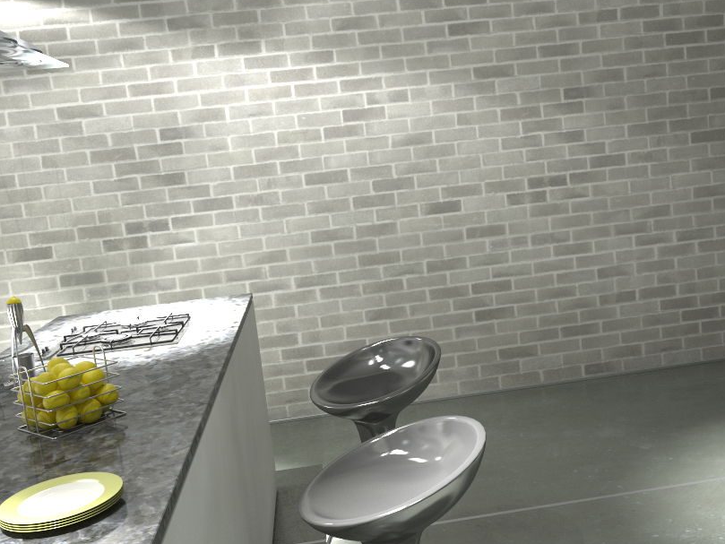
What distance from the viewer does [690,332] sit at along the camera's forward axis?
16.7 feet

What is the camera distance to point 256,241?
4799mm

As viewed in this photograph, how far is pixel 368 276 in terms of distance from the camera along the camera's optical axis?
4.87 metres

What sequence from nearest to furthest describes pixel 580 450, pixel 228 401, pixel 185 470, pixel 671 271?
1. pixel 185 470
2. pixel 228 401
3. pixel 580 450
4. pixel 671 271

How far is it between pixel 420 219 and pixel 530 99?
99 cm

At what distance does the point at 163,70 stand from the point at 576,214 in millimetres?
2629

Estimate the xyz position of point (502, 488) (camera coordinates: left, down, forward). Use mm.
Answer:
(-641, 993, 3628)

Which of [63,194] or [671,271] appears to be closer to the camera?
[63,194]

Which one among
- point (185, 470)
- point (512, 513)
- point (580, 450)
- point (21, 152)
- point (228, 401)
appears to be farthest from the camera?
point (21, 152)

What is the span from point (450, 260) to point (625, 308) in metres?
1.19

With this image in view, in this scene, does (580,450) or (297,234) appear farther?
(297,234)

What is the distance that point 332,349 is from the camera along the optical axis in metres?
4.92

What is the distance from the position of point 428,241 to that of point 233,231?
1.18 m

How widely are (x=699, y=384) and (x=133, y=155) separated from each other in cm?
362

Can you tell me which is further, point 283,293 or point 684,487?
point 283,293

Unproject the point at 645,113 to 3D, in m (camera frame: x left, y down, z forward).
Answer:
(-1.76, -0.99, 4.86)

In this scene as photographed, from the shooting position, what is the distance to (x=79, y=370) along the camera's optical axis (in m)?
2.00

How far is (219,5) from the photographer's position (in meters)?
4.60

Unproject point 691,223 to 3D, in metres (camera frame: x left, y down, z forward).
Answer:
(-2.10, -0.31, 4.98)

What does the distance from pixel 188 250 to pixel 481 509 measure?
2.35m

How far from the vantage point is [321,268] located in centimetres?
485

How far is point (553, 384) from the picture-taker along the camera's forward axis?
5034mm

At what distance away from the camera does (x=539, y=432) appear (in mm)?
4259
